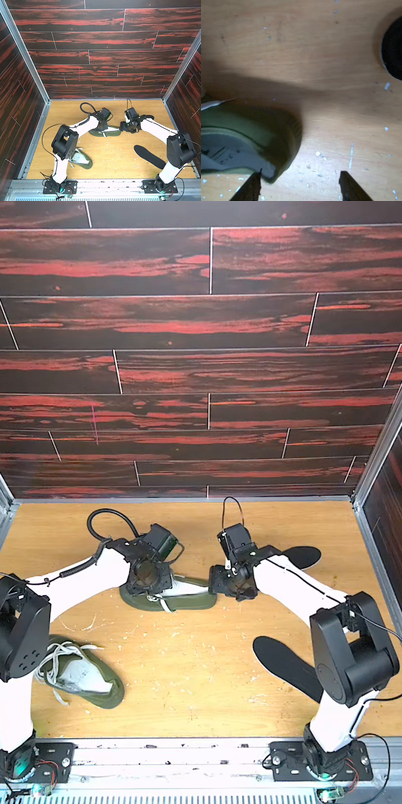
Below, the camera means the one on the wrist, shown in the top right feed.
Input: Would the shoe at pixel (237,121) remain out ahead of the end effector after it moves 100 millimetres forward?
Output: No.
Input: Please state the horizontal and vertical adjustment that aligns the gripper's axis with the shoe at pixel (237,121). Answer in mm.
Output: Left by 61 millimetres / up by 21 millimetres.
